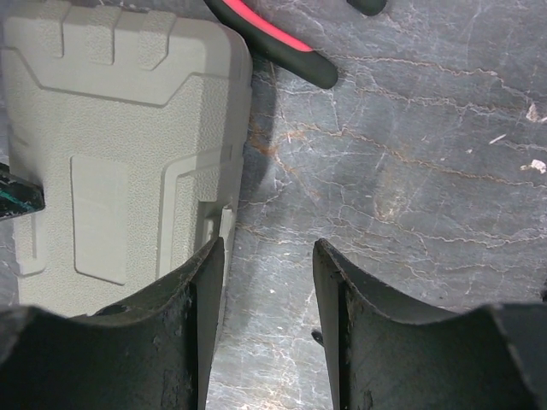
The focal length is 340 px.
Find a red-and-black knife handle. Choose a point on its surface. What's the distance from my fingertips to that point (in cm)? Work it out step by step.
Where the fingertips would meet: at (267, 245), depth: about 14.9 cm
Red-and-black knife handle: at (282, 49), depth: about 16.3 cm
Forward = object depth - fingertip depth = 16.3 - 14.9 = 1.4 cm
Right of the fingertips: about 0.7 cm
Down from the fingertips: about -9.4 cm
Distance = sqrt(forward^2 + right^2 + down^2) = sqrt(1.4^2 + 0.7^2 + (-9.4)^2) = 9.5 cm
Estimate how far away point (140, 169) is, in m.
0.16
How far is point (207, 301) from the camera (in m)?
0.11
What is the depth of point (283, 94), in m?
0.18
